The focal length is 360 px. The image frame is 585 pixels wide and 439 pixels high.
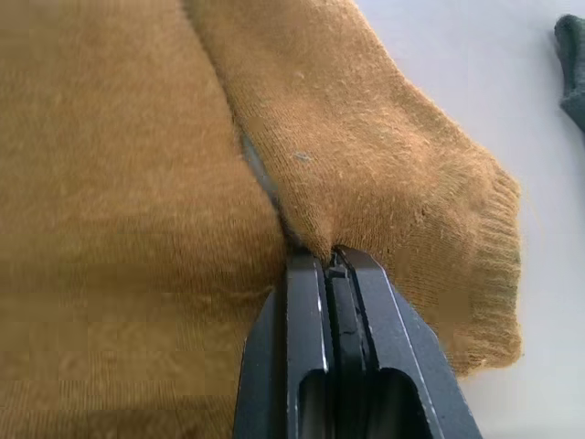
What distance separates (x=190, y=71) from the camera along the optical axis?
10.7 centimetres

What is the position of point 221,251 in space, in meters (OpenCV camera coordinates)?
(-0.016, 0.008, 0.089)

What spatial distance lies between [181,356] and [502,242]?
105mm

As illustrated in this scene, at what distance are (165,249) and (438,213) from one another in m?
0.077

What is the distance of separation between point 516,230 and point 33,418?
14.6cm

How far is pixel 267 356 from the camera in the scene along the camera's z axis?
2.38 inches

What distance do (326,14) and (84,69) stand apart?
80 mm

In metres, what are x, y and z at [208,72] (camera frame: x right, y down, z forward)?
(-0.024, -0.045, 0.110)

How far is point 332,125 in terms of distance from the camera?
0.110m

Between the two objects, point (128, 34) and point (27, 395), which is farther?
point (128, 34)

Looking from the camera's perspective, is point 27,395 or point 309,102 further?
point 309,102

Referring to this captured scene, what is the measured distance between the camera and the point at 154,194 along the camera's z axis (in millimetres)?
90

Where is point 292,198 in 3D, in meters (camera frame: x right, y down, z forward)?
(0.001, -0.006, 0.092)

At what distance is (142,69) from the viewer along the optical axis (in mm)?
101

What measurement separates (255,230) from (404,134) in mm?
63

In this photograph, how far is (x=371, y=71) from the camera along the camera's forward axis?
4.98 inches

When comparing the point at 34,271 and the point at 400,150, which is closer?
the point at 34,271

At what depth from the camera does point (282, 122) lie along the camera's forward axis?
10.4cm

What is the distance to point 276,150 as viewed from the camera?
9.8 centimetres

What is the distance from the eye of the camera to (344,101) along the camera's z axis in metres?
0.117
